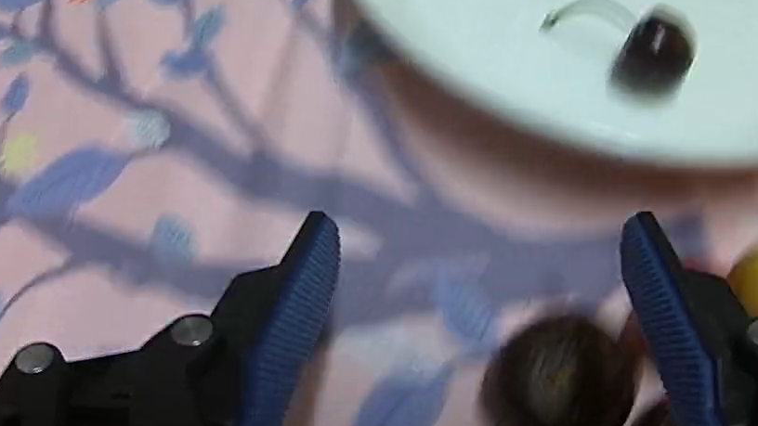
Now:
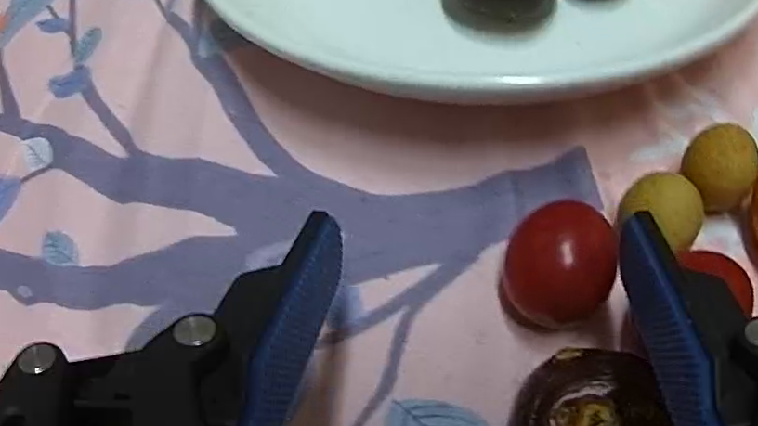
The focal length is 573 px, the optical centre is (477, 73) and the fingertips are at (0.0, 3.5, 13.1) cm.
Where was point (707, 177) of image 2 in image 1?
out of view
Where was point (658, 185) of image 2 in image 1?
out of view
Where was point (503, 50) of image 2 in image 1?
[634, 113]
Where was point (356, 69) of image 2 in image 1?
[503, 108]
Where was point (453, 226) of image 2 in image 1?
[583, 277]
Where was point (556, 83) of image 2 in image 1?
[683, 153]
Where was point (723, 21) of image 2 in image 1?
out of view
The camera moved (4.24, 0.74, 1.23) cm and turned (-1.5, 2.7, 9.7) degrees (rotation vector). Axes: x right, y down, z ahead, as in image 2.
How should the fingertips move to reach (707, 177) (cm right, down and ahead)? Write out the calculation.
Match in image 1: out of view, so can't triangulate
Depth ~ 15.1 cm
Right of the camera ~ 6.5 cm
Down from the camera ~ 3.0 cm
From the fingertips = (right, down, depth) - fingertips = (6.5, 3.0, 15.1) - (0.0, 3.5, 13.1) = (6.5, -0.5, 2.0) cm
Would closing now pinch that exact spot? no
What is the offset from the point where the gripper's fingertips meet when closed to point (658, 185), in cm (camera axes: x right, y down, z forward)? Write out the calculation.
Match in image 1: out of view, so can't triangulate
Depth ~ 14.3 cm
Right of the camera ~ 4.7 cm
Down from the camera ~ 2.9 cm
From the fingertips = (right, down, depth) - fingertips = (4.7, 2.9, 14.3) - (0.0, 3.5, 13.1) = (4.7, -0.6, 1.2) cm
Would closing now pinch that exact spot? maybe
